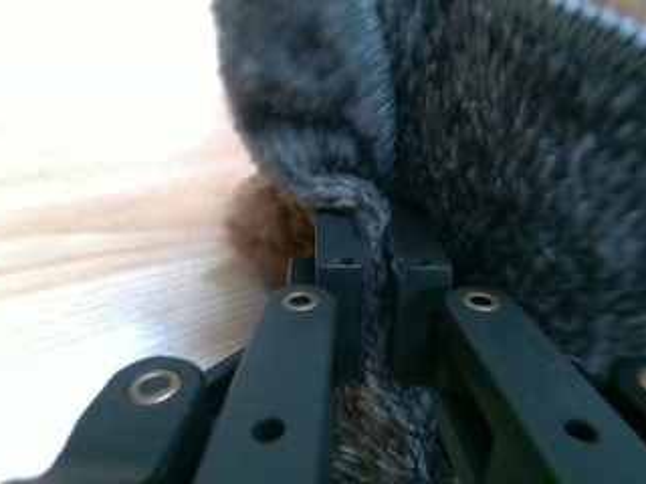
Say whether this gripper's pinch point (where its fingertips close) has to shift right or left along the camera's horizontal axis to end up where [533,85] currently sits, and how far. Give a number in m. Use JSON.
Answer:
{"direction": "right", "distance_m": 0.031}

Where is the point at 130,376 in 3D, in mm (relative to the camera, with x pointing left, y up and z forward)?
(28, -19, 64)

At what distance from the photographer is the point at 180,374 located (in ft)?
0.210

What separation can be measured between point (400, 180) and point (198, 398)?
0.076 m

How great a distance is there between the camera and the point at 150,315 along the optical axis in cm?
15.5

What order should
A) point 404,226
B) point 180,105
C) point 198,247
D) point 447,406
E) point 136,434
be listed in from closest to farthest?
point 136,434 < point 447,406 < point 404,226 < point 198,247 < point 180,105

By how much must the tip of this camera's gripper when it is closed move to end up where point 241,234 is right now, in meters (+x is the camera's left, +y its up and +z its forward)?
(0.042, -0.002, 0.076)

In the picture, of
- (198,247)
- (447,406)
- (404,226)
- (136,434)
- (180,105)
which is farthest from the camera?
(180,105)

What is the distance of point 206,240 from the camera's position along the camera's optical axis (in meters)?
0.177

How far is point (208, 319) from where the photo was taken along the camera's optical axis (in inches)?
6.32

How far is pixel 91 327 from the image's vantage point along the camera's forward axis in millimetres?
147

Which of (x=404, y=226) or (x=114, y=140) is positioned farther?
(x=114, y=140)

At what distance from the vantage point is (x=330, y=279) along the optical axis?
0.278ft

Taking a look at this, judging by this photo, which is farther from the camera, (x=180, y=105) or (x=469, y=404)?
(x=180, y=105)

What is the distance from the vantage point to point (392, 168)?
0.375 feet

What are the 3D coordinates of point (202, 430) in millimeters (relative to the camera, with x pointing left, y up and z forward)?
(17, -27, 63)

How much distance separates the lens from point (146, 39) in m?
0.228

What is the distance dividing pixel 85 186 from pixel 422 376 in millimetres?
150

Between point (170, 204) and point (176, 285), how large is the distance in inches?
1.44

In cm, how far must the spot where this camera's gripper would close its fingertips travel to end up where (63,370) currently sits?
10.4

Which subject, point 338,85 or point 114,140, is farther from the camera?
point 114,140

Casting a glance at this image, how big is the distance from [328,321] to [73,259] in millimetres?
124

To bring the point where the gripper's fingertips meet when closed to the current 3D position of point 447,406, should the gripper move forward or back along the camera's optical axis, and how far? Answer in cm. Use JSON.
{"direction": "back", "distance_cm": 3.1}

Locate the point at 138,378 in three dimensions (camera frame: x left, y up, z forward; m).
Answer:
(0.026, -0.020, 0.063)

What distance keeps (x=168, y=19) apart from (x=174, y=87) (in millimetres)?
55

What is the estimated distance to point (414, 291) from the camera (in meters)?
0.084

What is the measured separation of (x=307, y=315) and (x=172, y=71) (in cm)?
19.1
